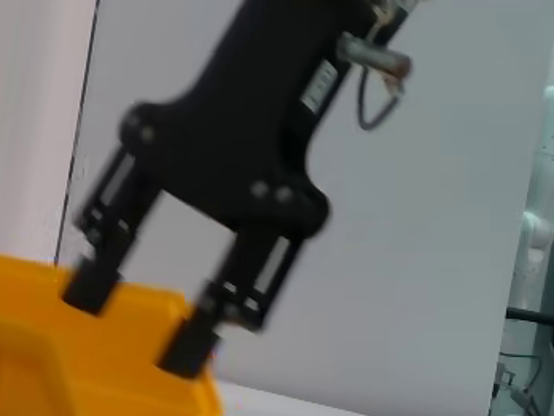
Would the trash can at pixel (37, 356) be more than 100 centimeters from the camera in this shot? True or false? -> False.
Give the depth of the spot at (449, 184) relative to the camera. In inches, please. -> Around 31.4 inches.
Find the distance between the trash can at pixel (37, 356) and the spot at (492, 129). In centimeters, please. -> Around 47.7 centimeters.
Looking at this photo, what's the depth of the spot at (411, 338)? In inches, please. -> Around 32.0 inches.
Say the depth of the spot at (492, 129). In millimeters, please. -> Around 789 millimeters.
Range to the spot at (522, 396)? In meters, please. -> Around 2.271 meters.
